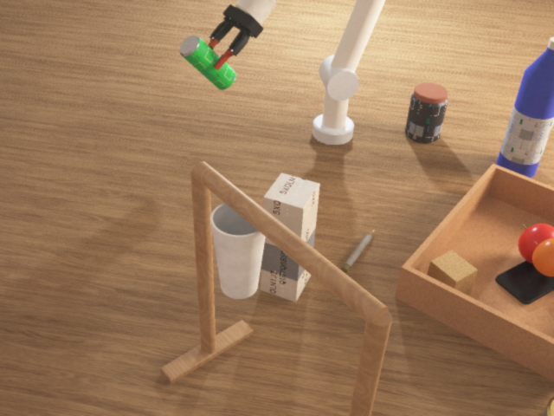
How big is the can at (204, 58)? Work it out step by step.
Real span ≈ 13.9 cm
Opposite edges: (184, 40), (231, 84)
Apparent span = √((231 - 184)² + (84 - 40)²) = 64 px
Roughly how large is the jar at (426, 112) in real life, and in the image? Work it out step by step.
Real span ≈ 13.8 cm
Opposite edges: (420, 142), (432, 83)
Apparent span = √((432 - 420)² + (142 - 83)²) = 60 px
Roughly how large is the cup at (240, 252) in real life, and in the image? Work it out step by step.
Real span ≈ 10.8 cm
Opposite edges: (234, 212), (248, 296)
Apparent span = √((248 - 234)² + (296 - 212)²) = 85 px
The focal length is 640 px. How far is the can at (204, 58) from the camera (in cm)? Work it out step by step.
Depth = focal length · real span / apparent span = 640 · 13.9 / 64 = 139.0 cm
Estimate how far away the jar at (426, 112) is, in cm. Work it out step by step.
Depth = focal length · real span / apparent span = 640 · 13.8 / 60 = 147.2 cm
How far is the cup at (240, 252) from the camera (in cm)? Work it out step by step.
Depth = focal length · real span / apparent span = 640 · 10.8 / 85 = 81.3 cm
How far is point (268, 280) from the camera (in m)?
1.124
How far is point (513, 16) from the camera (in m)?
2.175
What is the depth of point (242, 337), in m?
1.053
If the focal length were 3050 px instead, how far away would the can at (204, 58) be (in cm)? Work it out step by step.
Depth = focal length · real span / apparent span = 3050 · 13.9 / 64 = 662.4 cm
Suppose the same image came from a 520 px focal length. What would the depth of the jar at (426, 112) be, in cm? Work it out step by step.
Depth = focal length · real span / apparent span = 520 · 13.8 / 60 = 119.6 cm
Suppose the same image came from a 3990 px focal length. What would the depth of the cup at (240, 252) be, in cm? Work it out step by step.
Depth = focal length · real span / apparent span = 3990 · 10.8 / 85 = 507.0 cm
